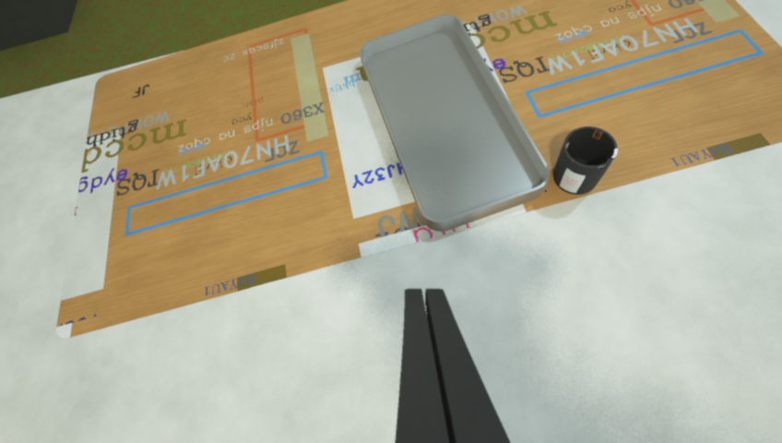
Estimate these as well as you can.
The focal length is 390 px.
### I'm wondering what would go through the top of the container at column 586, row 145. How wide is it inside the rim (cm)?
Around 3.2 cm.

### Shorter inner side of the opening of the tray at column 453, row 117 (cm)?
Around 10.0 cm.

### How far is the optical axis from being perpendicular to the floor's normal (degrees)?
Around 64°.

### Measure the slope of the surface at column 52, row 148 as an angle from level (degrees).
Around 0°.

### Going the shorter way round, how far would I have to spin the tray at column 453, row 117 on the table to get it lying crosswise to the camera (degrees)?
Around 73°.

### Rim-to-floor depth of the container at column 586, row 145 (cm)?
Around 3.7 cm.

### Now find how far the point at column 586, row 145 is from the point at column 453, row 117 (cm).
Around 11.4 cm.

